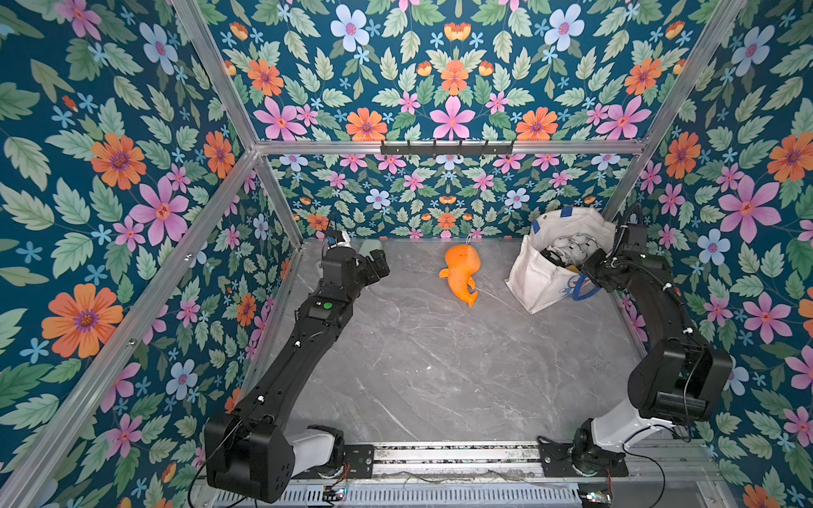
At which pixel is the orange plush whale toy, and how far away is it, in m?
(463, 261), 1.054 m
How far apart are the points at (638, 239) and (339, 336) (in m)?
0.653
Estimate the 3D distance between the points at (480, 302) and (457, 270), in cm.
13.6
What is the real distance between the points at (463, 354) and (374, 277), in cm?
40.0
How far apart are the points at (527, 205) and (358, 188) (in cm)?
61.7
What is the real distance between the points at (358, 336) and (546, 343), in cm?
58.8
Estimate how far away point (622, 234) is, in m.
0.677
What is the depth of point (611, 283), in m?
0.783
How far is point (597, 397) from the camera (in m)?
0.856
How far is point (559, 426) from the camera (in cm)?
81.2
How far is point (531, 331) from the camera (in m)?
0.983
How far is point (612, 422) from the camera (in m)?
0.596
